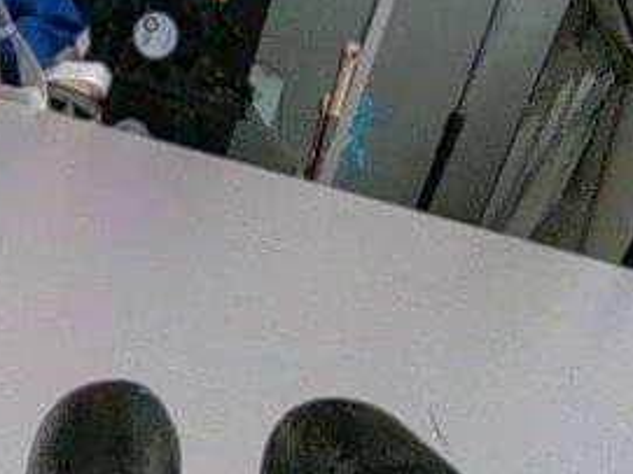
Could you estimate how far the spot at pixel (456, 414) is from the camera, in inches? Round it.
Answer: Close to 14 in.
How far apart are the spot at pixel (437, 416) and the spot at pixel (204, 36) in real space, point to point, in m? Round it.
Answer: Close to 0.74 m.
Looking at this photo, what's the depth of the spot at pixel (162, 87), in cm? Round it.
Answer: 100 cm or so.
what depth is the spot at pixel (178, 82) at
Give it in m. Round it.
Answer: 1.01 m, roughly.
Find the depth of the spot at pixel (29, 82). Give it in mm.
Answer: Its depth is about 757 mm.
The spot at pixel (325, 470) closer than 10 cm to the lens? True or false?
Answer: True
